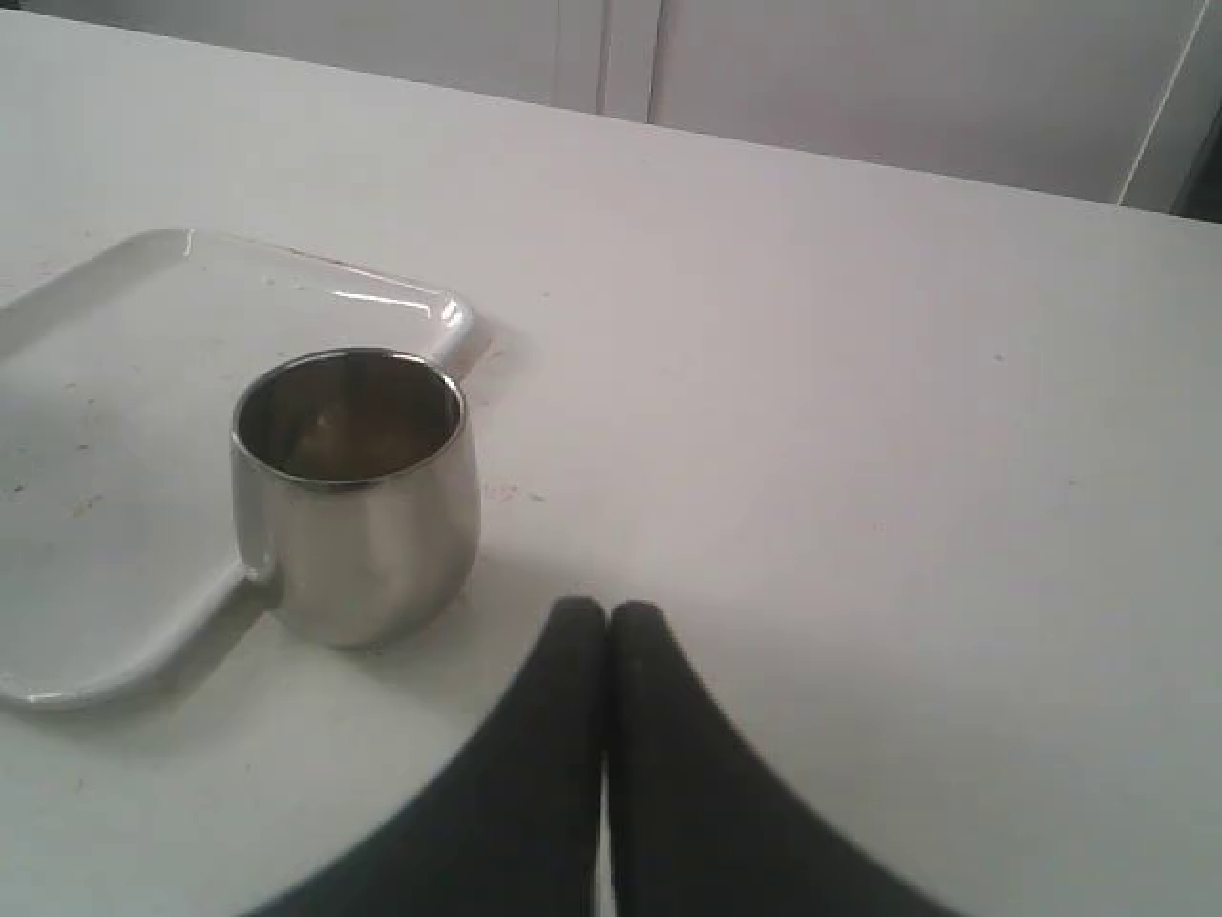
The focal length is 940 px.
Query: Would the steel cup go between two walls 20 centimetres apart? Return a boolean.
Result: True
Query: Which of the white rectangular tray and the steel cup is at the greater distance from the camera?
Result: The white rectangular tray
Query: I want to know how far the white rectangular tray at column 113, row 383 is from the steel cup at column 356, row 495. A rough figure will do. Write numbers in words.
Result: Twenty centimetres
